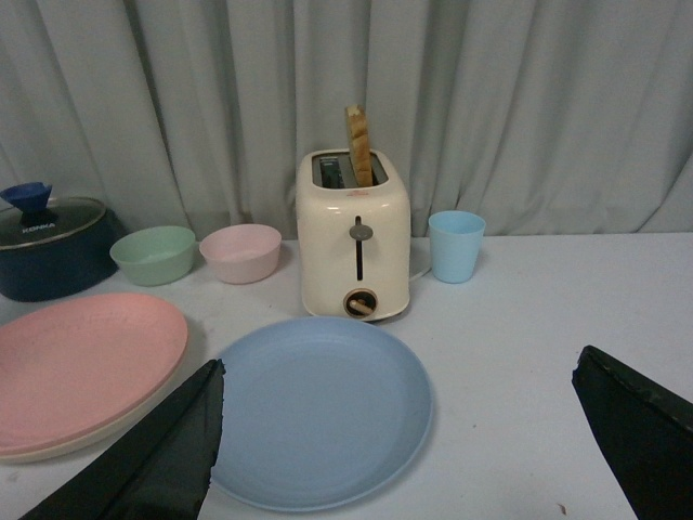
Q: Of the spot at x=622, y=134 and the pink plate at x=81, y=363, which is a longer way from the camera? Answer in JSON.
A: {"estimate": "spot at x=622, y=134"}
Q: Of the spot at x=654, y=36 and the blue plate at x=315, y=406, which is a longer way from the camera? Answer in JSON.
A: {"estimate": "spot at x=654, y=36"}
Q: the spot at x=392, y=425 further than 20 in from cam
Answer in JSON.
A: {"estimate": false}
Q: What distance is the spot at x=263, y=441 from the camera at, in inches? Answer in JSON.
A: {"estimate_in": 15.0}
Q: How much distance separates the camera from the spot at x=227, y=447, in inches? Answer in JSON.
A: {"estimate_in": 14.7}
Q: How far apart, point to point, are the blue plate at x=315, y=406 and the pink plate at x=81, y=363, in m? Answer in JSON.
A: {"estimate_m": 0.270}
